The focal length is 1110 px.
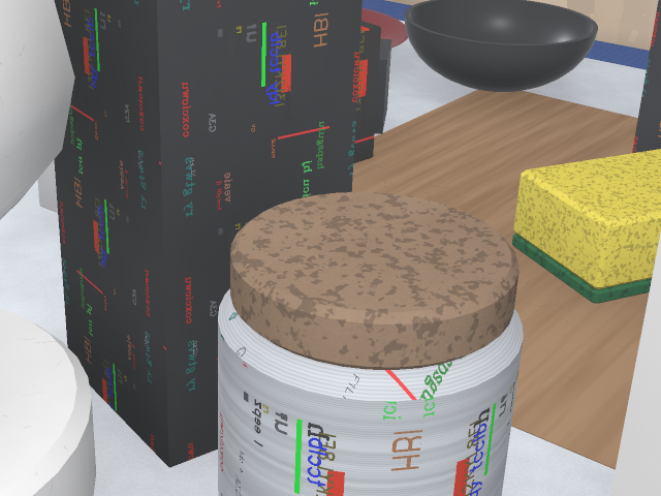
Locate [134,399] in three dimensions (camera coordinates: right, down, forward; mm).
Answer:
(-63, 48, 353)

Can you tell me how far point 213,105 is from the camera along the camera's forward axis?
30.3cm

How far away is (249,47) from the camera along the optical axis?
0.303m

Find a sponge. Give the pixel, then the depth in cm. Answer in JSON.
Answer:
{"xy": [596, 221], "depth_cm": 44.2}

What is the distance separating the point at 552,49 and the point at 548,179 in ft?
0.687

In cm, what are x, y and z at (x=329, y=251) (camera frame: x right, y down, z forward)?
(0.0, 0.1, 27.0)

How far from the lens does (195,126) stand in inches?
11.87

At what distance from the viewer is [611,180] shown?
47.7 cm

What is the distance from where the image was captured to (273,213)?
0.289 m

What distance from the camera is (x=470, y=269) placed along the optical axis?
26.5 cm

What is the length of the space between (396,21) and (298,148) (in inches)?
18.83

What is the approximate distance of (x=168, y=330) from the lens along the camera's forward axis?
0.323 meters

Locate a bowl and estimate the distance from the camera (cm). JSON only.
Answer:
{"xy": [499, 27], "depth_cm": 76.4}

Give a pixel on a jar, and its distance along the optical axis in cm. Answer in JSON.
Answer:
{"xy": [367, 350], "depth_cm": 24.6}

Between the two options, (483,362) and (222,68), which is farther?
(222,68)

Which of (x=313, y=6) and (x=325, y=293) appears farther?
(x=313, y=6)

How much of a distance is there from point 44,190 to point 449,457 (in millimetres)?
307

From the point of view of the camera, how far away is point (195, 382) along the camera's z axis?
13.27 inches

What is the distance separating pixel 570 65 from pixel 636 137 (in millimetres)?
130
